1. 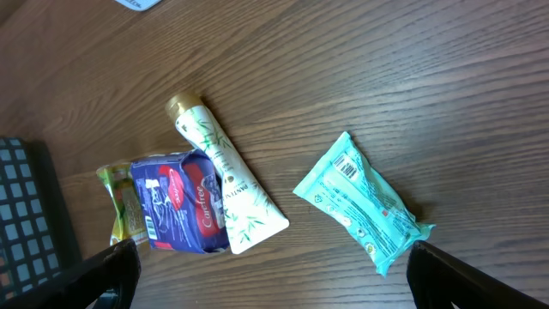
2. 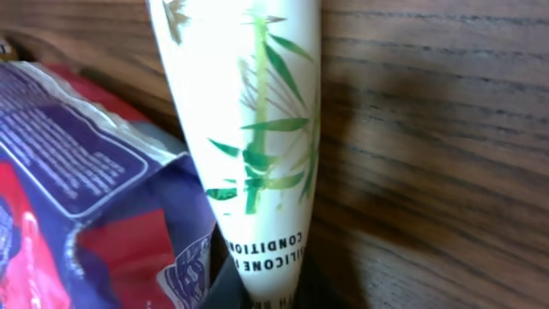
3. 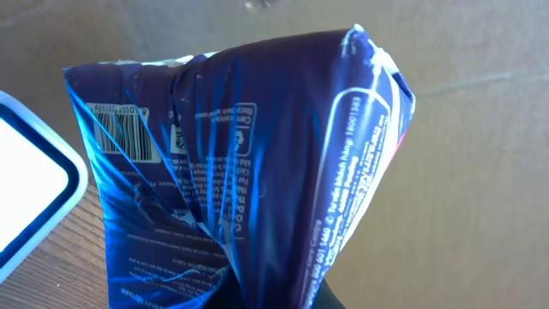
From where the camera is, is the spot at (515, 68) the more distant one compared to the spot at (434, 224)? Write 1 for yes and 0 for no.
0
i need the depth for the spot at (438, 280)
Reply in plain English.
In this image, the depth of the spot at (438, 280) is roughly 40.5 centimetres.
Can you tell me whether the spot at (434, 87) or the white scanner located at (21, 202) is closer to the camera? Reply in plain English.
Comparing the spot at (434, 87) and the white scanner located at (21, 202), the smaller distance from the camera belongs to the white scanner located at (21, 202).
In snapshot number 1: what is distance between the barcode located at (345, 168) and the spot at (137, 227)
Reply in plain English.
The spot at (137, 227) lies at a distance from the barcode located at (345, 168) of about 33.2 centimetres.
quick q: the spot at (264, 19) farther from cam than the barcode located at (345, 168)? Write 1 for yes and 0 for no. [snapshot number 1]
1
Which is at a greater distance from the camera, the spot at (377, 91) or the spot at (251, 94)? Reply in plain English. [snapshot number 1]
Checking the spot at (377, 91) against the spot at (251, 94), the farther from the camera turns out to be the spot at (251, 94).
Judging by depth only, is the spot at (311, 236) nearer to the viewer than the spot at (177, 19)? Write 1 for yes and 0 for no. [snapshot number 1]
1
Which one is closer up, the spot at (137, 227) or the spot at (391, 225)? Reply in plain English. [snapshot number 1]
Of the two, the spot at (137, 227) and the spot at (391, 225), the one nearest the camera is the spot at (391, 225).
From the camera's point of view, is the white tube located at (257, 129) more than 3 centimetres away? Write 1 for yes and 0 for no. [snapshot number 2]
1
